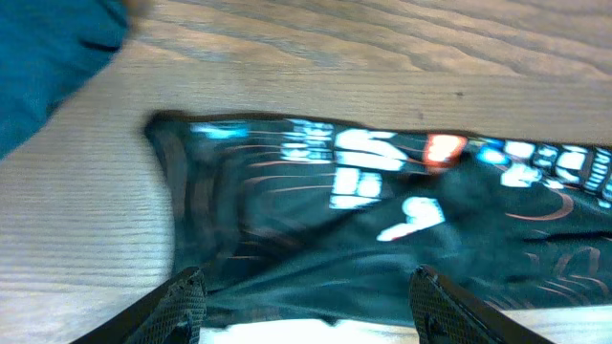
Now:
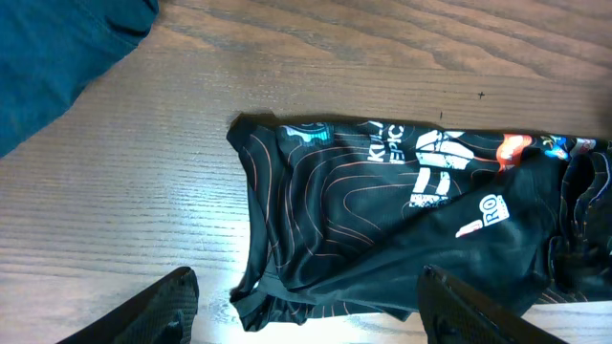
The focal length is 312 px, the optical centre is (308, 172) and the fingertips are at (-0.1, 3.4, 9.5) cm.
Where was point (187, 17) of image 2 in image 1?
[162, 31]
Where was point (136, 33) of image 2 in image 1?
[107, 49]
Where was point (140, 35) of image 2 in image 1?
[111, 51]
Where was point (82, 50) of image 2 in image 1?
[54, 68]
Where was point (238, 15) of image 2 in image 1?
[213, 27]
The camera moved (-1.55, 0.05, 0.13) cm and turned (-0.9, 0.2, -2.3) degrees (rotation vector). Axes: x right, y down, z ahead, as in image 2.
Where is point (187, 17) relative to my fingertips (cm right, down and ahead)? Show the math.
Same point in image 1: (162, 31)
Lens distortion: small, but the point shifts too little to triangulate reliably
Depth ~ 21.4 cm
Right of the camera ~ -8.3 cm
Down from the camera ~ -10.8 cm
From the fingertips = (right, down, depth) - fingertips = (-8.3, -10.8, 21.4) - (-0.1, 3.4, 9.5) = (-8.2, -14.2, 11.9) cm
Between the fingers? no
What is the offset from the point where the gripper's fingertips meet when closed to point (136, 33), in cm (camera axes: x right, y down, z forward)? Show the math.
Same point in image 1: (107, 49)
Lens distortion: small
With the camera's turn undone = (107, 49) rotated by (0.9, -0.2, 2.3) degrees = (109, 35)
Disparity in x = 109 - 136 = -27 px
Pixels from centre = 109 - 308 = -199 px
Depth = (focal length * move right - pixels from centre * move ahead) / disparity = (312 * (-1.55) - (-199) * 0.13) / (-27) = (-483.6 - (-25.87)) / (-27) = -457.73 / (-27) = 17.0 cm
Right of the camera ~ -9.5 cm
Down from the camera ~ -7.7 cm
From the fingertips = (right, down, depth) - fingertips = (-9.5, -7.7, 17.0) - (-0.1, 3.4, 9.5) = (-9.4, -11.1, 7.5) cm
Between the fingers? no
